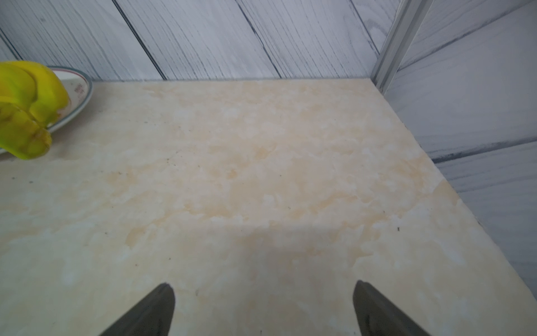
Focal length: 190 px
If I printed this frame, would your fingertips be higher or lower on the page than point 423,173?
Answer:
lower
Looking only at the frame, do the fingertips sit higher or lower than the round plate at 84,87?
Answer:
lower
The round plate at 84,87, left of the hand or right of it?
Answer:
left
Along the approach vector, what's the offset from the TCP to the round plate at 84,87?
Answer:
226 millimetres
